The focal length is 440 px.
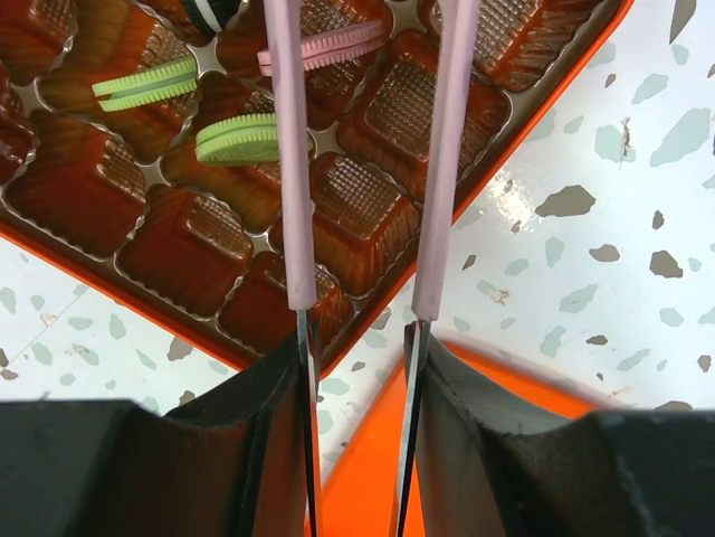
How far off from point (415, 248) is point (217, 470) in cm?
11.0

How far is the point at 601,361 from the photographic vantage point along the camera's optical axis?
22.8 centimetres

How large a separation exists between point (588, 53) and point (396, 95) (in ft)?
0.249

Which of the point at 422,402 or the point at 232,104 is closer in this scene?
the point at 422,402

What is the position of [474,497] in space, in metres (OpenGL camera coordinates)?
(0.015, -0.031, -0.061)

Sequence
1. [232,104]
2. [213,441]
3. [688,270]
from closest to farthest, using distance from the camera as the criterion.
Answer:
[213,441] < [232,104] < [688,270]

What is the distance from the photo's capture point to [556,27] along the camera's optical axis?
0.460 ft

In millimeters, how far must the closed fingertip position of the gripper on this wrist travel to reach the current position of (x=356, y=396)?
111

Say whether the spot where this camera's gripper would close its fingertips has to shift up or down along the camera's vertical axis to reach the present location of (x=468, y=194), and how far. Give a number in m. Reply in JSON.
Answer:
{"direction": "up", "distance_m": 0.043}

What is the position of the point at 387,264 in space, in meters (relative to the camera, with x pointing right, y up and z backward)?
(0.008, 0.004, -0.160)

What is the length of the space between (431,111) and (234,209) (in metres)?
0.086

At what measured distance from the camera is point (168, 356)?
0.800 ft

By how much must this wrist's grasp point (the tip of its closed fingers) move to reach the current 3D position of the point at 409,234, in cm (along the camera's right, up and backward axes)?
(1.6, 3.2, -0.4)

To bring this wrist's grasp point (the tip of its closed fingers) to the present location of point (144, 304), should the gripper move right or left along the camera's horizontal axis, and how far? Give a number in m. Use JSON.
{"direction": "left", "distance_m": 0.081}

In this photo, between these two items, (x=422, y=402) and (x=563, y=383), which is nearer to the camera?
(x=422, y=402)

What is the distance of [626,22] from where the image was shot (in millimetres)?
163

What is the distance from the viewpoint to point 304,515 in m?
0.101

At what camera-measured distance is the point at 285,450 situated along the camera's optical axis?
77mm

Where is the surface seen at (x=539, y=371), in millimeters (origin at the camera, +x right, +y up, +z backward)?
(92, -51, -234)

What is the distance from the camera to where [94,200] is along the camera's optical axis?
7.22 inches

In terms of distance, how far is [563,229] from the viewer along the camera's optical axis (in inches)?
7.84

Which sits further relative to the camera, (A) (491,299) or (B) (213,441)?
(A) (491,299)

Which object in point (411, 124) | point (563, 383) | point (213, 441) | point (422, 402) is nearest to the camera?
point (213, 441)

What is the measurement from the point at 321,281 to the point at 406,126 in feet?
0.234

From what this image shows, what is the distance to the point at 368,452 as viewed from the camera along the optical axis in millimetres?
259

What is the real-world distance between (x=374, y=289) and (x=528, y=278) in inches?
3.55
